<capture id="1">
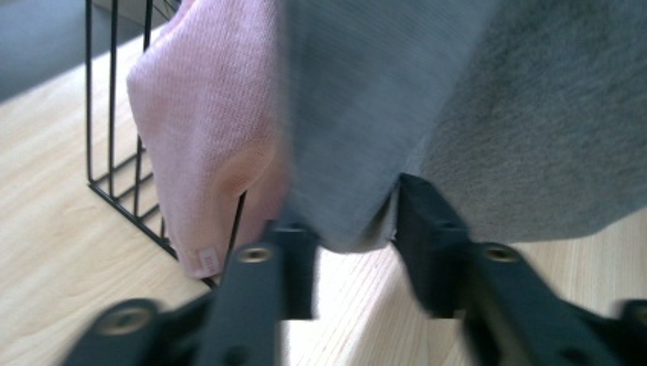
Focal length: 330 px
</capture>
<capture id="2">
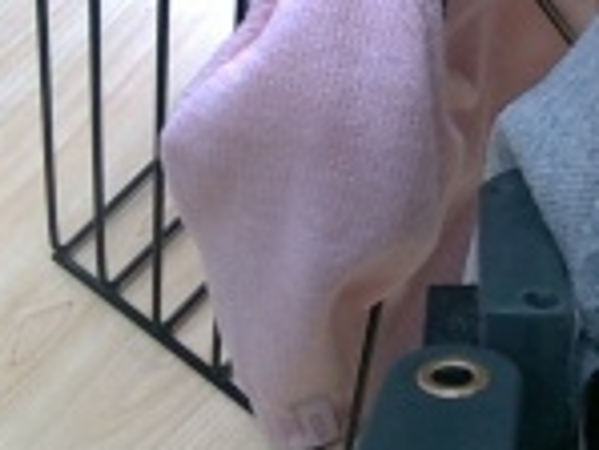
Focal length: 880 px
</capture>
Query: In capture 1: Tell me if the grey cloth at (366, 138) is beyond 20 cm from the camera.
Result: no
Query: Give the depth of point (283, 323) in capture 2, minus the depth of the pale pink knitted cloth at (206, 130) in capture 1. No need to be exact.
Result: 9 cm
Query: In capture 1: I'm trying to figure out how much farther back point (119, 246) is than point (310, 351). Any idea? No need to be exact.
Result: approximately 4 cm
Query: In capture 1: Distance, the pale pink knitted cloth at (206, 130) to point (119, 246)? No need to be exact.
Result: approximately 17 cm
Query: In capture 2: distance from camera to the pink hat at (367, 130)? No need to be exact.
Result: approximately 19 cm
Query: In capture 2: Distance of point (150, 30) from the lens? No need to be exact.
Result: approximately 45 cm
